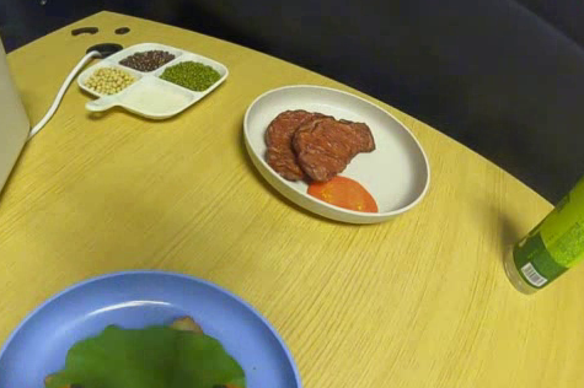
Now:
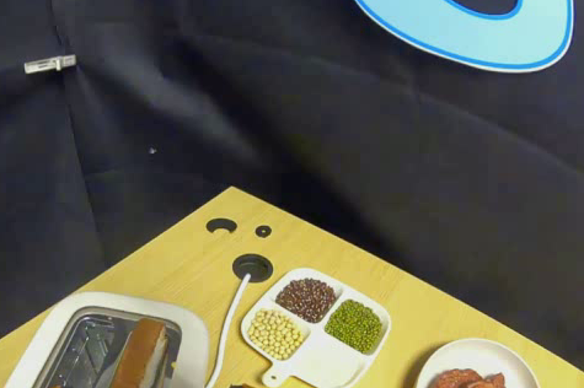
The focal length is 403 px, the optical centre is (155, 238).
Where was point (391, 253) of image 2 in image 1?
[250, 42]
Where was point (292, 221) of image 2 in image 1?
[152, 25]
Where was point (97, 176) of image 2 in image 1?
out of view
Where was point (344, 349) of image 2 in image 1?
[174, 87]
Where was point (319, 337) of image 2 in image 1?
[149, 80]
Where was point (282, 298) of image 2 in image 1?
[122, 62]
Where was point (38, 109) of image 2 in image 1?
out of view
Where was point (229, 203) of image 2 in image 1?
[97, 19]
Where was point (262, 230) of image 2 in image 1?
[121, 30]
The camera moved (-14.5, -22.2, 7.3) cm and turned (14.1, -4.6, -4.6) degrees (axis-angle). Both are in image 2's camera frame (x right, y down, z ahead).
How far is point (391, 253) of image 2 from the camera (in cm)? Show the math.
Match in image 1: (250, 42)
Lens distortion: too large to triangulate
Depth by eye ≈ 56.6 cm
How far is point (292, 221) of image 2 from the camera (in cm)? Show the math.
Match in image 1: (152, 25)
Lens distortion: too large to triangulate
Depth by eye ≈ 63.0 cm
